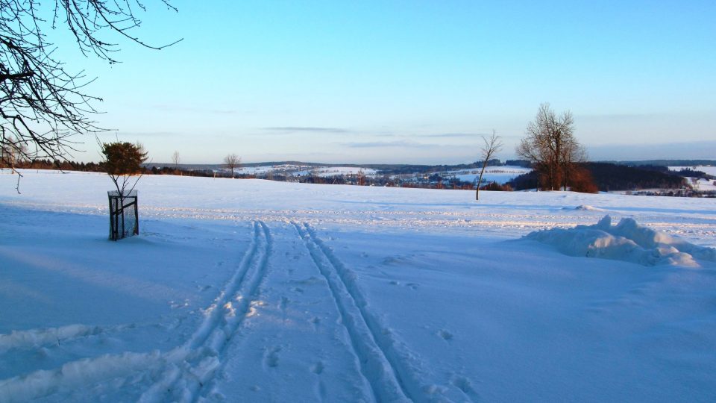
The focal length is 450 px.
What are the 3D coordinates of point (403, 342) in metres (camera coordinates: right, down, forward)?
(0.47, 1.45, 4.64)

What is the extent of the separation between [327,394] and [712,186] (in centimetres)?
9391

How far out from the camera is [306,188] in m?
42.0

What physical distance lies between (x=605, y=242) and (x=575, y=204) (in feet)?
80.4

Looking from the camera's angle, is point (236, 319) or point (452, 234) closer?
point (236, 319)

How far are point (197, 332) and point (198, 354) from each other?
0.61 meters

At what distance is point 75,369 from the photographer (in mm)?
3711

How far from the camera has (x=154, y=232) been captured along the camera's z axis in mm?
12164

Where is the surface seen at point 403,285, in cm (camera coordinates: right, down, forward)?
(72, 131, 703)

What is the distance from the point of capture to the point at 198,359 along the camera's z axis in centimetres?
415

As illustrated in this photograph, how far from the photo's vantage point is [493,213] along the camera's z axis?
76.5ft

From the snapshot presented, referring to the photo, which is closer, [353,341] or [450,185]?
[353,341]

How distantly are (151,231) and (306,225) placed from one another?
5.36 m

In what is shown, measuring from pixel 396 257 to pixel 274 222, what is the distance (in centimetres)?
866

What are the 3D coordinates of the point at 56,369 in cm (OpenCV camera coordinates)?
(-245, 137, 365)

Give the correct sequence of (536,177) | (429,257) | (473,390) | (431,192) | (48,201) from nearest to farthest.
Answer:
1. (473,390)
2. (429,257)
3. (48,201)
4. (431,192)
5. (536,177)

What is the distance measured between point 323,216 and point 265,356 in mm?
15249

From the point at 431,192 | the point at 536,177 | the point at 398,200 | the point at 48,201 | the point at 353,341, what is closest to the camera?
the point at 353,341

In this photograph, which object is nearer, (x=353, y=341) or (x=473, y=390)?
(x=473, y=390)

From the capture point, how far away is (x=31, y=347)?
4.10 metres

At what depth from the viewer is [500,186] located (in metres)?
54.9

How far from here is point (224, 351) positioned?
4.40 meters

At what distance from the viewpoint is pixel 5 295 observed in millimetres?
5492
